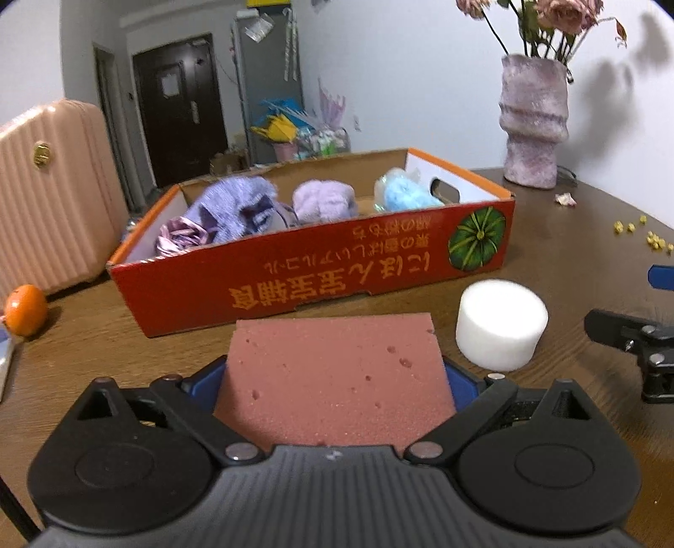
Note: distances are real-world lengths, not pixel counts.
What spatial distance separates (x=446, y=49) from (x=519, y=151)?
0.656 metres

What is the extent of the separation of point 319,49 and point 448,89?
4.843ft

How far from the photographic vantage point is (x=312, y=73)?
83.14 inches

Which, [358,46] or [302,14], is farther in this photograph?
[302,14]

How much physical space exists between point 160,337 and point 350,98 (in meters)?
1.821

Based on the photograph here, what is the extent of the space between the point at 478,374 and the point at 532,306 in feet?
0.184

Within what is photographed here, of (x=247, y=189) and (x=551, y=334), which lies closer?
(x=551, y=334)

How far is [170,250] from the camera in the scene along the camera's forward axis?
0.251 meters

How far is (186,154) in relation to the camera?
153.78 inches

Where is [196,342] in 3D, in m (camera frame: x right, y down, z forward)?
(-0.106, 0.046, 0.222)

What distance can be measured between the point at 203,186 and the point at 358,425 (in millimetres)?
378

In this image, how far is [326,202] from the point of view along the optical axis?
28.4 centimetres

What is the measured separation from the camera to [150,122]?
11.313 ft

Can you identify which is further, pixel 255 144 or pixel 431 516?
pixel 255 144

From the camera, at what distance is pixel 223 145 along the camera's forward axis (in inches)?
159.45

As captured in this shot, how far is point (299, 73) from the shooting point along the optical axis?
94.57 inches

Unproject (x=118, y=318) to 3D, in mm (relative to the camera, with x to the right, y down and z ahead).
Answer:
(-213, 36, 255)

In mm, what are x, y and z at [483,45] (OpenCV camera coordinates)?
(435, -697, 657)

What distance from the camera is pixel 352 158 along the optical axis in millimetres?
405

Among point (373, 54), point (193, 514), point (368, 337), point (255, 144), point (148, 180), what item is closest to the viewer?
point (193, 514)

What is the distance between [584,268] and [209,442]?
1.153ft

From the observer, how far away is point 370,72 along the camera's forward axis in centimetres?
132.2

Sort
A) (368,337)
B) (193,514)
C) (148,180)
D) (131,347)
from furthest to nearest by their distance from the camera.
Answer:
1. (148,180)
2. (131,347)
3. (368,337)
4. (193,514)
